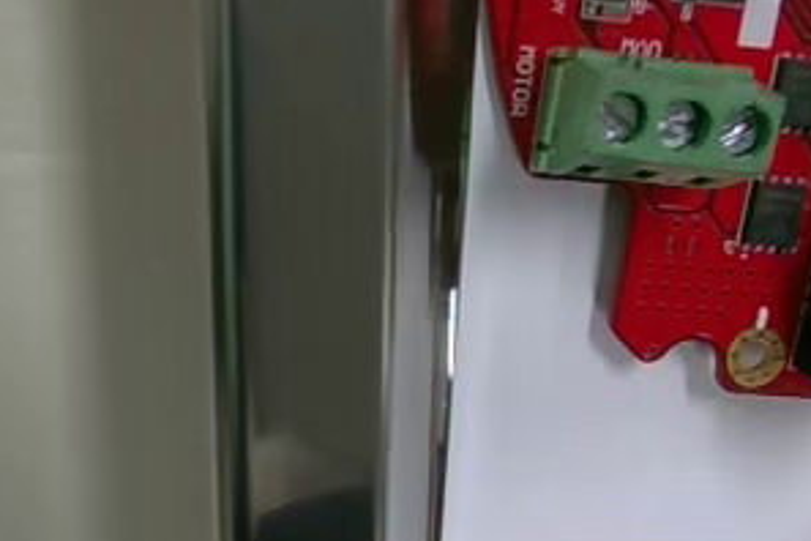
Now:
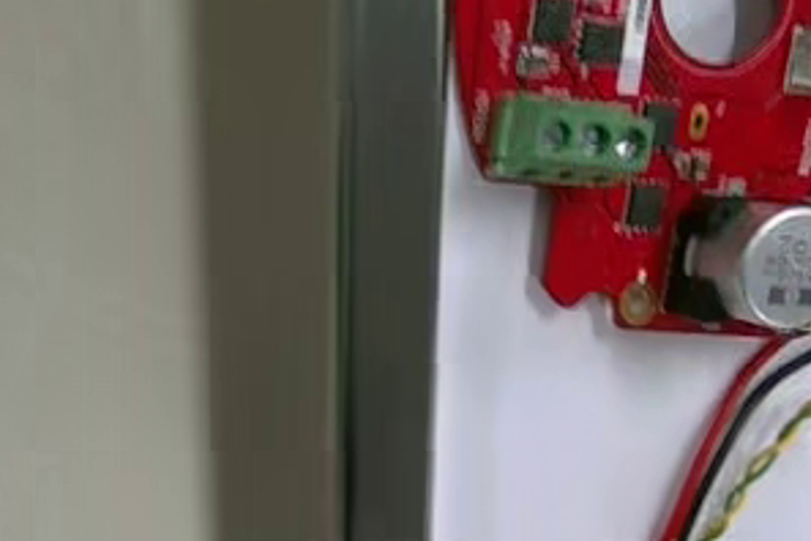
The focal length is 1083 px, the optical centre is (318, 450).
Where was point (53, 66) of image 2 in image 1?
out of view
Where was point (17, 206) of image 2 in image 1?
out of view
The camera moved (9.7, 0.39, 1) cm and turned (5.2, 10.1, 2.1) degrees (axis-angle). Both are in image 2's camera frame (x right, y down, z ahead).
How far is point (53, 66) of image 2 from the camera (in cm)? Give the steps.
Same point in image 1: out of view, so can't triangulate
Depth by eye ≈ 12.5 cm
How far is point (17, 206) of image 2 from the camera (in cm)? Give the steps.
Same point in image 1: out of view, so can't triangulate
Depth by eye ≈ 12.7 cm
